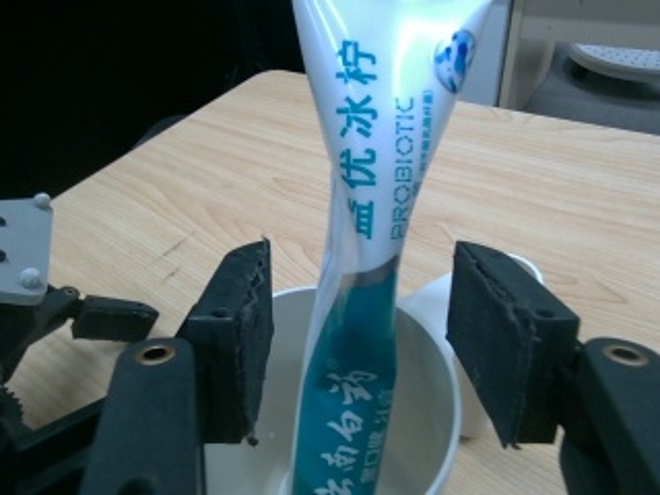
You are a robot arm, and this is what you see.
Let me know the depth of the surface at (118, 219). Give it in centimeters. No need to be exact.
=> 35 centimeters
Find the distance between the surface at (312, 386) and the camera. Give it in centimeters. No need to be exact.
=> 12 centimeters
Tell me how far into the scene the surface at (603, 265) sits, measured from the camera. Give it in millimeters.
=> 264 millimeters
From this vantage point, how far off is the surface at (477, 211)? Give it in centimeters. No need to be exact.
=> 31 centimeters
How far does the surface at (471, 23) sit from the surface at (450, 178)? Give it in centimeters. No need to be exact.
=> 26 centimeters
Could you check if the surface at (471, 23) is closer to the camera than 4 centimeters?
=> no
